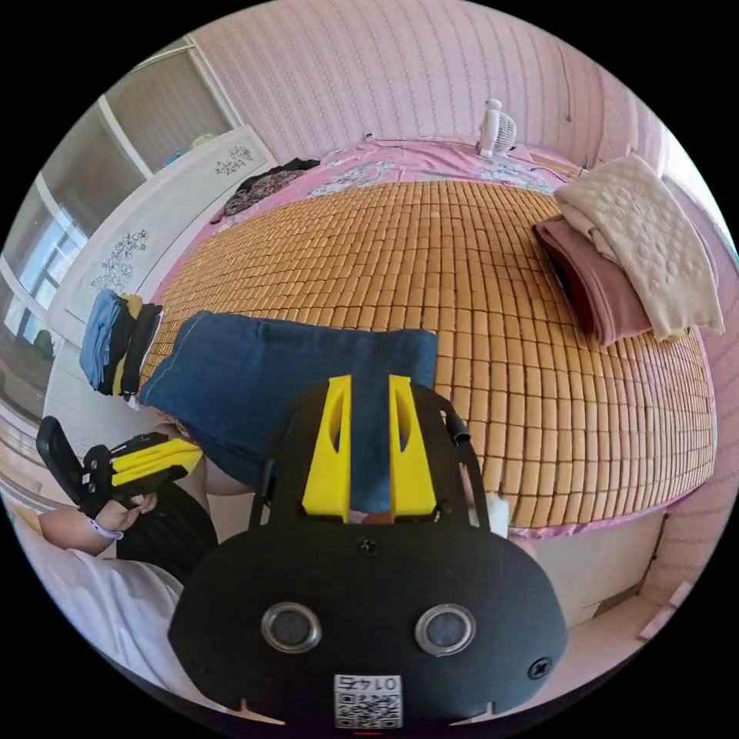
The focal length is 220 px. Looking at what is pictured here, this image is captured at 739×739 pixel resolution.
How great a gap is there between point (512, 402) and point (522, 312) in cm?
15.0

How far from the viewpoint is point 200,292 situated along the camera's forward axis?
554 mm

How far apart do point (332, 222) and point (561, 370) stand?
0.626m

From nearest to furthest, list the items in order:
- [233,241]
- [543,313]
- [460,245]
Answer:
[543,313] → [460,245] → [233,241]

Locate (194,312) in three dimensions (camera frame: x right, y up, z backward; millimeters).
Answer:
(-545, 201, -510)

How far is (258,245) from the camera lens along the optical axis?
56.1cm

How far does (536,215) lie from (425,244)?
1.174 ft

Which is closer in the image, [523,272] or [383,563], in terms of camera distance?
[383,563]

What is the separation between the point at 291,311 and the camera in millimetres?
386

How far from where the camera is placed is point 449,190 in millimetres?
464

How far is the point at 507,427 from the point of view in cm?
22.8

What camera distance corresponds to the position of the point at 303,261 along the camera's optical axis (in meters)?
0.453

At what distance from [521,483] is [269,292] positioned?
22.43 inches

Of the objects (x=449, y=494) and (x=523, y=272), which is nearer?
(x=449, y=494)

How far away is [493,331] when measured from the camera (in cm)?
27.8

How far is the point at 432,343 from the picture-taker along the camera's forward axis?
11.11 inches

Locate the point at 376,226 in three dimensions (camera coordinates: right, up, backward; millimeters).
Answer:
(11, 365, -448)

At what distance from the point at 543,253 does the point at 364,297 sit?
0.385 m

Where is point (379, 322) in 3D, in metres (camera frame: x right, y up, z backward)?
(0.010, 0.086, -0.325)

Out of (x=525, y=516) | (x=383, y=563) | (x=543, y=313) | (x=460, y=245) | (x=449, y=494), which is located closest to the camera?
(x=383, y=563)

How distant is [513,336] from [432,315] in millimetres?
125

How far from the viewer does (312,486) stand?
0.064 meters

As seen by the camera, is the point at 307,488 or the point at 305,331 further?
the point at 305,331
